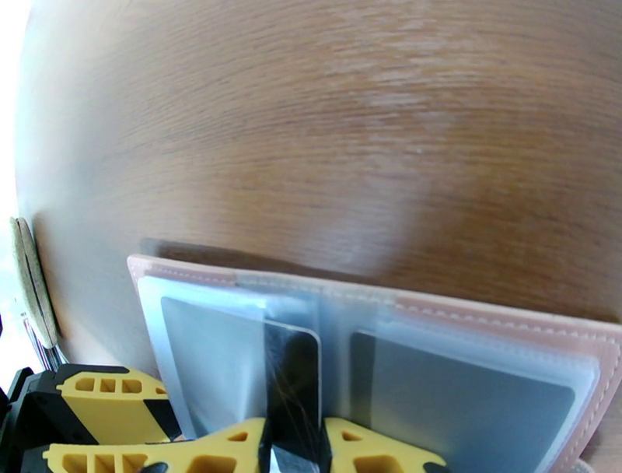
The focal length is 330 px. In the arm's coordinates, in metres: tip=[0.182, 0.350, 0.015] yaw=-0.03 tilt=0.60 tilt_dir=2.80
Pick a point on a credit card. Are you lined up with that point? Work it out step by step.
Credit card: pixel (291, 366)
Where the gripper would land if it went straight down: (311, 422)
Offset right in the picture ≈ -0.001 m
Offset up in the picture ≈ 0.027 m
Picture right, in the arm's axes = (cos(yaw), sin(yaw)) = (cos(-0.03), sin(-0.03)) = (1.000, -0.030)
Picture up, in the arm's axes = (-sin(yaw), cos(yaw)) = (0.030, 1.000)
Move = offset right · picture right + offset up · picture up = -0.001 · (1.000, -0.030) + 0.027 · (0.030, 1.000) = (0.000, 0.027) m
Target = tip + move = (0.182, 0.350) + (0.000, 0.027) = (0.182, 0.377) m
Length of the move = √(0.000² + 0.027²) = 0.027 m
Lined up (within 0.02 m)? 0.027 ≥ 0.02, so no
